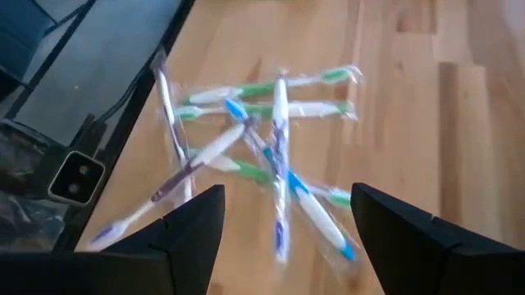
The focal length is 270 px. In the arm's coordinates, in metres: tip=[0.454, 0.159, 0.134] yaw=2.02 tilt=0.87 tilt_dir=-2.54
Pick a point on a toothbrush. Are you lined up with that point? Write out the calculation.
Toothbrush: at (336, 74)
Where the gripper would land if lowered vertically: (308, 242)
Error right in the image ~ 0.044 m
Error up in the image ~ 0.171 m
Image right, in the arm's axes = (cos(yaw), sin(yaw)) = (cos(2.02), sin(2.02)) = (-0.434, 0.901)
Image up, in the arm's axes = (-sin(yaw), cos(yaw)) = (-0.901, -0.434)
Move = error right * image right + error up * image up = 0.044 * (-0.434, 0.901) + 0.171 * (-0.901, -0.434) = (-0.173, -0.035) m
Target = tip + move = (0.454, 0.159) + (-0.173, -0.035) = (0.281, 0.124) m
Distance to move = sqrt((-0.173)**2 + (-0.035)**2) = 0.177 m
Lined up (within 0.02 m)? 0.177 >= 0.02, so no
